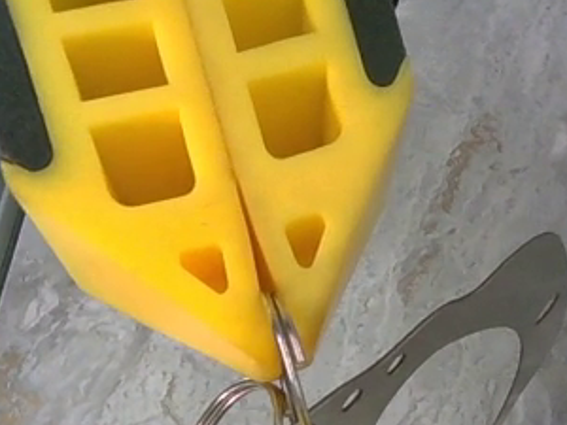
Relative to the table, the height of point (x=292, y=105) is 0.188 meters.
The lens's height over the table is 0.252 meters.
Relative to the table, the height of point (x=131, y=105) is 0.193 meters.
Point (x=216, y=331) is 0.177 meters above the table.
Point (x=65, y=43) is 0.198 meters above the table.
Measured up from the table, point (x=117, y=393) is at 0.000 meters.
